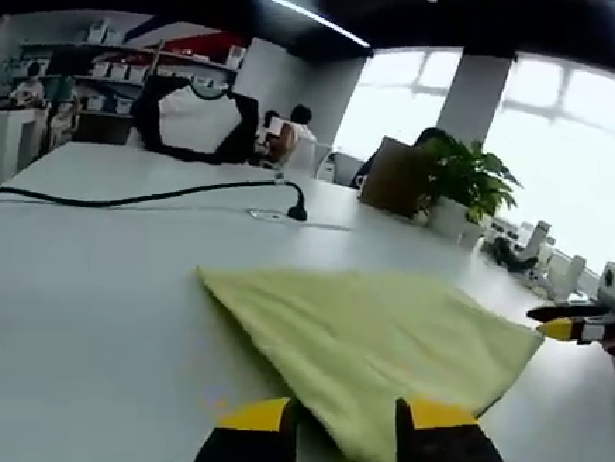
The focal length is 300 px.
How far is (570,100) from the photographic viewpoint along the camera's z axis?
1648mm

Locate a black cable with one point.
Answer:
[144,195]

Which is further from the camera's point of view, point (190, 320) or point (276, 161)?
point (276, 161)

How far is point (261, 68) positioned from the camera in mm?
4711

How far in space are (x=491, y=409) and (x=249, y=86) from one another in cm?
539.9

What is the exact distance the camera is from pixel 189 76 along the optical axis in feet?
13.563

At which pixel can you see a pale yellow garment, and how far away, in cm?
(369, 337), 22.2 cm

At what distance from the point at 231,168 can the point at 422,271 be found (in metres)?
0.652

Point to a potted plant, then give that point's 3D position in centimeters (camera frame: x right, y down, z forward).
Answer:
(463,185), at (50.4, -16.3, 86.8)

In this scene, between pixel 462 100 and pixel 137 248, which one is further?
pixel 462 100

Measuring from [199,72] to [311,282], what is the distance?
5115 millimetres

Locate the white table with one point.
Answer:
[58, 342]

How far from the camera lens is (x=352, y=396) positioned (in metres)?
0.146

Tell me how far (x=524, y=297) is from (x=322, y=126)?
15.052ft

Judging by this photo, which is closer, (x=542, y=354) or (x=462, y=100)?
(x=542, y=354)

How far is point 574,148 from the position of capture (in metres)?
1.652

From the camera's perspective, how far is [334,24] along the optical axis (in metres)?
3.276

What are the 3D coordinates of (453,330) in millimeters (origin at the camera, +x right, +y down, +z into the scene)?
(152, 102, 269)

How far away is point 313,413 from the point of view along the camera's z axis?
0.142 meters

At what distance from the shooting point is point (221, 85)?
14.628 ft

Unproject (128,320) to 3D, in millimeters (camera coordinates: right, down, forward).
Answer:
(-122, 54, 165)
